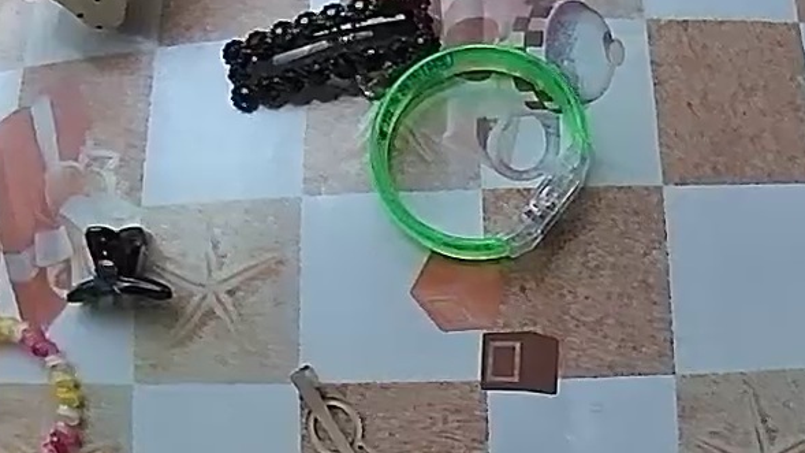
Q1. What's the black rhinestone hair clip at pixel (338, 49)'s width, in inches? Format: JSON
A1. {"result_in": 1.3}

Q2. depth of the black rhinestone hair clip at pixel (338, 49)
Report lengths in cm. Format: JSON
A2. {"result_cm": 29.8}

